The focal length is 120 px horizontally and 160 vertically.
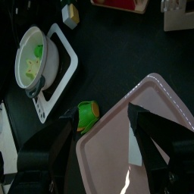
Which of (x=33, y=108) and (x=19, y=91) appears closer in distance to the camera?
(x=33, y=108)

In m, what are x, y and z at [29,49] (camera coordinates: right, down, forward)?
(-0.183, -0.099, 0.322)

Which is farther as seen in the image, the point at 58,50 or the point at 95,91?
the point at 58,50

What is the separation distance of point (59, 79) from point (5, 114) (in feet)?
1.276

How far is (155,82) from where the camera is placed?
20.2 centimetres

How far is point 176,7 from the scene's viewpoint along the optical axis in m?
0.151

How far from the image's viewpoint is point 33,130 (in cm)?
38.4

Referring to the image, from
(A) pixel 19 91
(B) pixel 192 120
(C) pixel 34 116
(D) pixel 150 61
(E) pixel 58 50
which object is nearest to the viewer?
(B) pixel 192 120

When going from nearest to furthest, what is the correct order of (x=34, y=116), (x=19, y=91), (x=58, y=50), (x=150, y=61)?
(x=150, y=61)
(x=58, y=50)
(x=34, y=116)
(x=19, y=91)

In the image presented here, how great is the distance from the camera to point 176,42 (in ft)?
0.644

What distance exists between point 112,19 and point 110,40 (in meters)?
0.039

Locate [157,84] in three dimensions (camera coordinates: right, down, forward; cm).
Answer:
(10.2, -1.6, 20.0)

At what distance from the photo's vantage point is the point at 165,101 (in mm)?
191

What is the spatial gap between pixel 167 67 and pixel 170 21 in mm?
54

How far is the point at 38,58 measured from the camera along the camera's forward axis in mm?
318

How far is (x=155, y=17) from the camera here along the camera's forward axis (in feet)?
0.730

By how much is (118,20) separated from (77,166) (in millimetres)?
264

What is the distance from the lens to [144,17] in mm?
234

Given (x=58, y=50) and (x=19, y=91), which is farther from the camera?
(x=19, y=91)

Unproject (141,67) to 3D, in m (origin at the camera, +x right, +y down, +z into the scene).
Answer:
(0.083, -0.043, 0.223)

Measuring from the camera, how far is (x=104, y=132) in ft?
0.797

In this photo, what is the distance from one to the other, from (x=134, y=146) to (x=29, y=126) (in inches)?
13.99

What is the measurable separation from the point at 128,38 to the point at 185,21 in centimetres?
9.7
